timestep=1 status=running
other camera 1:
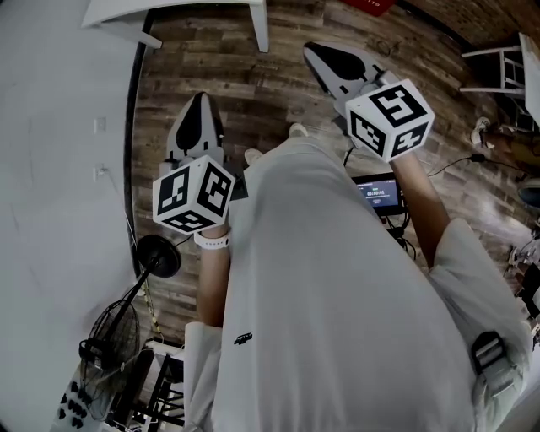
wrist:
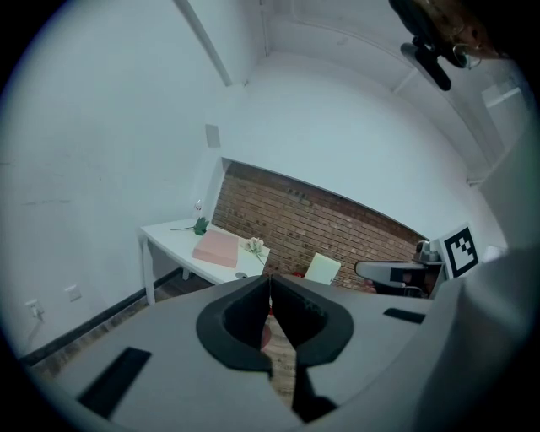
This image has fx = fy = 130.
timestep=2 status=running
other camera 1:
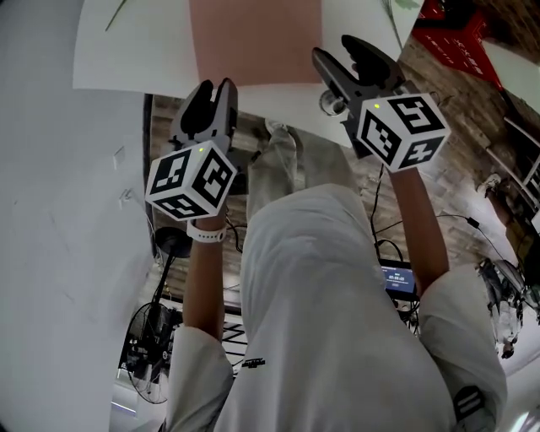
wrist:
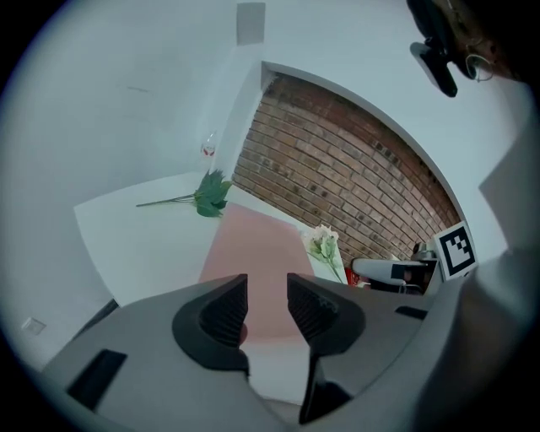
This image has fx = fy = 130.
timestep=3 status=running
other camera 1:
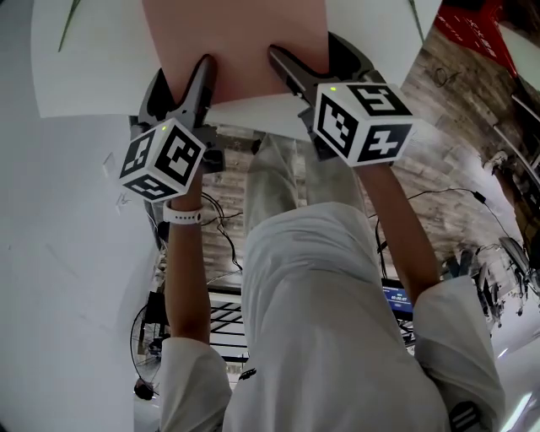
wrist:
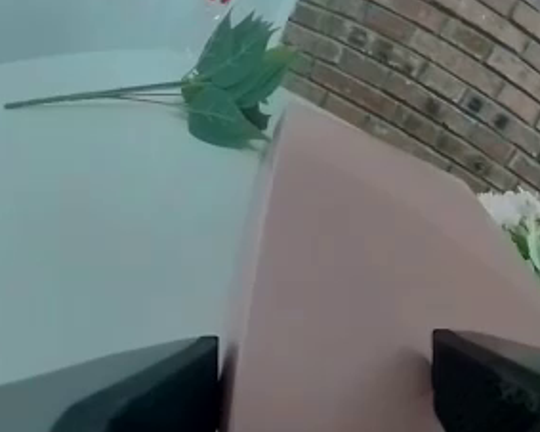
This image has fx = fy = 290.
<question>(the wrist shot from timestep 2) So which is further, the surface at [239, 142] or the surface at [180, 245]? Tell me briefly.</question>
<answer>The surface at [239, 142] is more distant.</answer>
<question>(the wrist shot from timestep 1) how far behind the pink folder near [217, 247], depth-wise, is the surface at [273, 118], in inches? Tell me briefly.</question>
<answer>Around 15.2 inches deeper.</answer>
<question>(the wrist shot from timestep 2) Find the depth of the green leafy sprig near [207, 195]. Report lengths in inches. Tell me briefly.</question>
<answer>Close to 14.2 inches.</answer>
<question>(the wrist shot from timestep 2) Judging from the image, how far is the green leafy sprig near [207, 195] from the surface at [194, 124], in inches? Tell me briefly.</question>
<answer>It comes to 16.5 inches.</answer>
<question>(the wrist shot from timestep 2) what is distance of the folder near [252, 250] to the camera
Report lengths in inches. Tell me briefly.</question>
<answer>10.3 inches.</answer>
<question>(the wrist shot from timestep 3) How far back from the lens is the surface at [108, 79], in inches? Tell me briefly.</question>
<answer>12.9 inches from the camera.</answer>
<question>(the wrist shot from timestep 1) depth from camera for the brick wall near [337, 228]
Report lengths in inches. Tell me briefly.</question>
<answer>49.3 inches or so.</answer>
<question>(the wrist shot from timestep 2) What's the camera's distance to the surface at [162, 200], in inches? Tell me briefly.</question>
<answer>12.8 inches from the camera.</answer>
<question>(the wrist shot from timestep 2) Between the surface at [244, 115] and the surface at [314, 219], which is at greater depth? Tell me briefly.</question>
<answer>It would be the surface at [314, 219].</answer>
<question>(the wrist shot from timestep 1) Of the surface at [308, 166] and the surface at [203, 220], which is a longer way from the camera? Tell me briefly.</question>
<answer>That's the surface at [308, 166].</answer>
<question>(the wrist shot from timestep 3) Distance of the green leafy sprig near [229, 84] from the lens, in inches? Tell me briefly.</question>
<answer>Maybe 11.0 inches.</answer>
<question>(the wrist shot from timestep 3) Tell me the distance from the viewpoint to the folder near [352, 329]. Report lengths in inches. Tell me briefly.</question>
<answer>Roughly 3.6 inches.</answer>
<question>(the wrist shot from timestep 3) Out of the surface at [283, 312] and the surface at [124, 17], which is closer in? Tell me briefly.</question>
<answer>Pretty sure it's the surface at [283, 312].</answer>
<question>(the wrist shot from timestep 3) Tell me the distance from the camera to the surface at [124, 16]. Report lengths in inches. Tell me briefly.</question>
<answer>16.7 inches from the camera.</answer>
